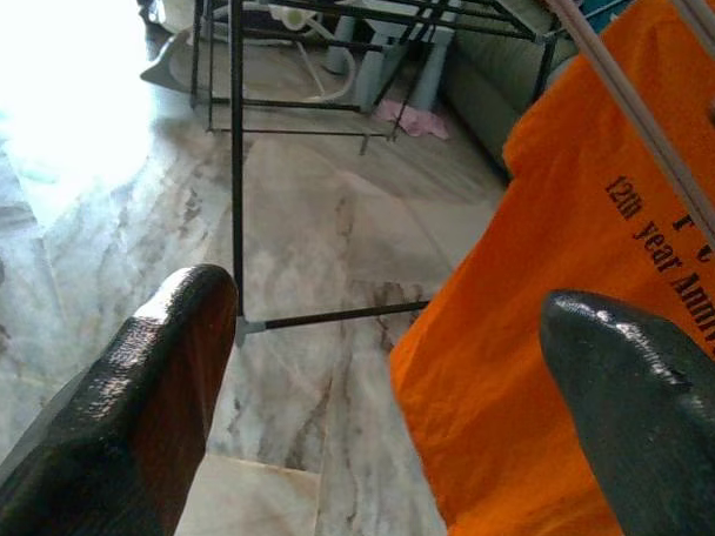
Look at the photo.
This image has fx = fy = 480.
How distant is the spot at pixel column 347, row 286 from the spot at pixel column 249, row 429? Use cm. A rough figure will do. They're about 38 cm apart.
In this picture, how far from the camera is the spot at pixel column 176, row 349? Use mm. Around 70 mm.
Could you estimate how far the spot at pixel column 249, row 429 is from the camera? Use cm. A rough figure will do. That's 80 cm.
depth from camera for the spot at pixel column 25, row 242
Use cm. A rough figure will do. The depth is 93 cm.
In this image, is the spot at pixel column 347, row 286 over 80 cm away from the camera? yes
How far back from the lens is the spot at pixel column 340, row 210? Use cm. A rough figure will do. Around 122 cm.
